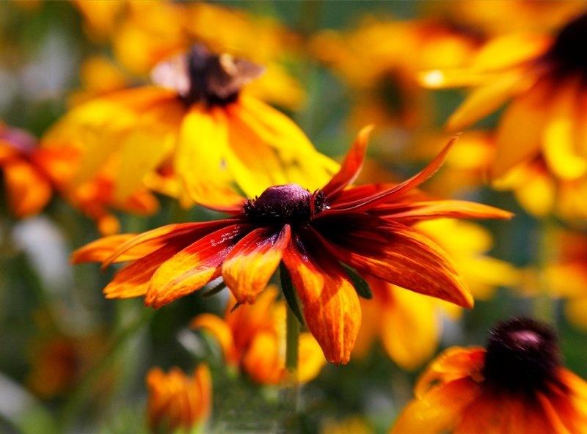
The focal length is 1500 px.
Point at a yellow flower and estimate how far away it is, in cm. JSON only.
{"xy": [192, 133], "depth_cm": 42.3}
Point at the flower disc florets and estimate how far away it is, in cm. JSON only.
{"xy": [285, 206], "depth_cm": 34.2}
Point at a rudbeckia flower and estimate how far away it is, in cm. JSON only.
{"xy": [301, 248], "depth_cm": 32.8}
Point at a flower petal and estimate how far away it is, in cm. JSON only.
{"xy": [394, 255], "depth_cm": 31.8}
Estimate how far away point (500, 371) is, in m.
0.334
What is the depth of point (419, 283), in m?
0.309
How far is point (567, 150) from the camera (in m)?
0.423
